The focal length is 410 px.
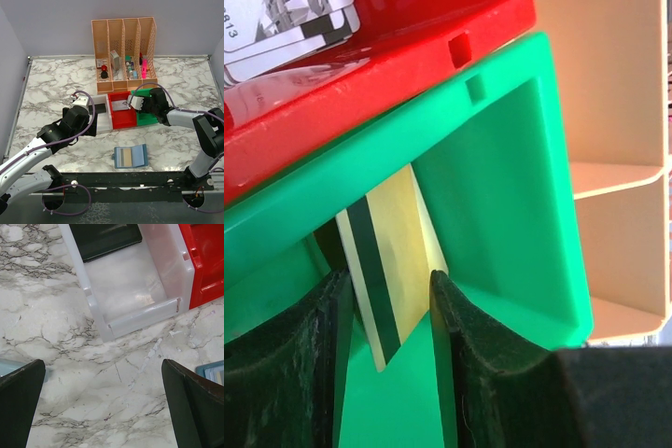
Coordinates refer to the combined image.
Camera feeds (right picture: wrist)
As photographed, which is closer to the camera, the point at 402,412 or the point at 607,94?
the point at 402,412

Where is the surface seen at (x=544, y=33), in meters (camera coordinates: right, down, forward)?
(0.027, -0.054, 0.117)

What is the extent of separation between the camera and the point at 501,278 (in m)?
0.182

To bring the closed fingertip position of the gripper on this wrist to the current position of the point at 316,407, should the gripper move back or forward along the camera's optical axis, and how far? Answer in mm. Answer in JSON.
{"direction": "back", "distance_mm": 60}

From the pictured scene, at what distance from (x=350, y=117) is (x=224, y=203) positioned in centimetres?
3.0

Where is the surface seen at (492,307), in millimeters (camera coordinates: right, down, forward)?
(19, 38, 186)

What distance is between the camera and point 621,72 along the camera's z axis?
167mm

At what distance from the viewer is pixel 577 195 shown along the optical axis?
0.574ft

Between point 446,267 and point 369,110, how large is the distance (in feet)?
0.431

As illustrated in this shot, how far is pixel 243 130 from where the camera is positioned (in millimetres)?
66

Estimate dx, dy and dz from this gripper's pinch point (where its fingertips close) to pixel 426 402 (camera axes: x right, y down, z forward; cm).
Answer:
(1.3, 4.9, 0.8)

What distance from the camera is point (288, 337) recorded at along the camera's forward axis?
8.0 centimetres

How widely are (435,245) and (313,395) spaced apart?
4.60 inches

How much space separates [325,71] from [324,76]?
0.010 metres

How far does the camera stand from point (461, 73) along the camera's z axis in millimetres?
99

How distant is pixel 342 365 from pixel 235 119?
0.080 metres

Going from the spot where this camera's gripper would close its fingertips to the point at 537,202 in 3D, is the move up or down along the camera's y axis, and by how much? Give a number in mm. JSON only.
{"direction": "up", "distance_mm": 27}

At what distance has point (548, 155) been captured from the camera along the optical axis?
132 mm

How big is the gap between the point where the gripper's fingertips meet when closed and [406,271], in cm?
2.3

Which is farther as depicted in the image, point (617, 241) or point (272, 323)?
point (617, 241)

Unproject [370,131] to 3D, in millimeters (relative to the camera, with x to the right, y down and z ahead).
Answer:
(-16, -19, 83)

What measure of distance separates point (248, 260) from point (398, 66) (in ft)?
0.165

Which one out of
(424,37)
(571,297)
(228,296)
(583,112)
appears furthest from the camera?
(583,112)

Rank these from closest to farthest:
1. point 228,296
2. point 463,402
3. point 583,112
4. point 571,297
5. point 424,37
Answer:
point 463,402 → point 424,37 → point 228,296 → point 571,297 → point 583,112

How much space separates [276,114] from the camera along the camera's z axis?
0.069 meters

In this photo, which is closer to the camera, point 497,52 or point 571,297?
point 497,52

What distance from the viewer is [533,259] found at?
162mm
